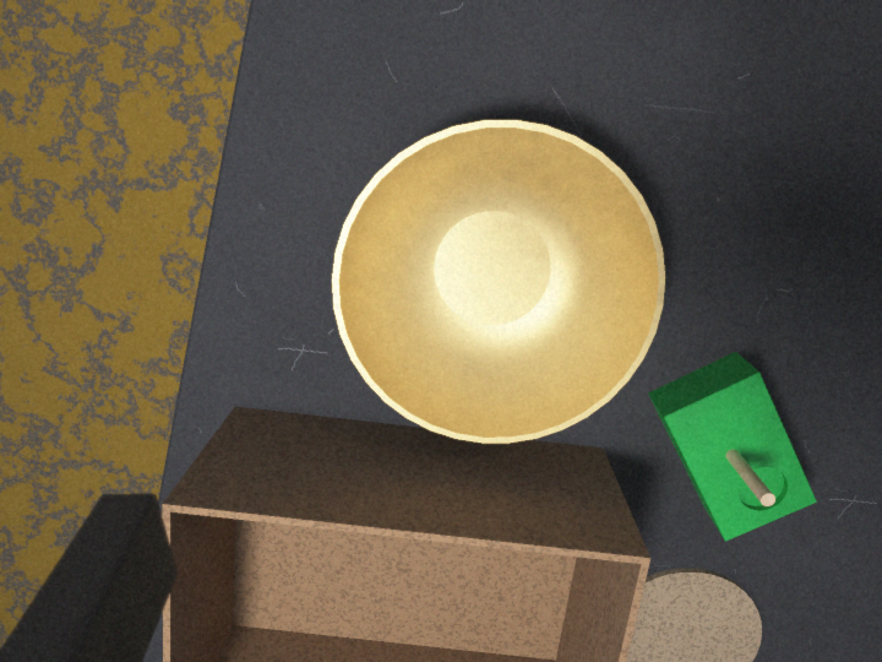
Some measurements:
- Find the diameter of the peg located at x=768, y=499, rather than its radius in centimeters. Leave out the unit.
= 0.7
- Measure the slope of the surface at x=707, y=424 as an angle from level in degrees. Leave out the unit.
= 0
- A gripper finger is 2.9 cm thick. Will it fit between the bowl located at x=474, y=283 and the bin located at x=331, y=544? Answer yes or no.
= no
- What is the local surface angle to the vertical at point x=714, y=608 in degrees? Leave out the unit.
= 90
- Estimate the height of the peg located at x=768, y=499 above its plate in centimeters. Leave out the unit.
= 4.4
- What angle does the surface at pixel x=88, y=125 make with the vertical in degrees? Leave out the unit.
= 90
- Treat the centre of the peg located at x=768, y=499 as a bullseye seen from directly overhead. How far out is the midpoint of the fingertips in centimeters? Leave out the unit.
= 17.3
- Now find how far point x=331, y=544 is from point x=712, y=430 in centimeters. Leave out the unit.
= 22.4
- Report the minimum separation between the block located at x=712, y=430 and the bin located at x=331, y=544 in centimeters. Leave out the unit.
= 3.6
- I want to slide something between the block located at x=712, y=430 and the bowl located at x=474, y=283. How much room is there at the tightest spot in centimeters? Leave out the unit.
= 4.1
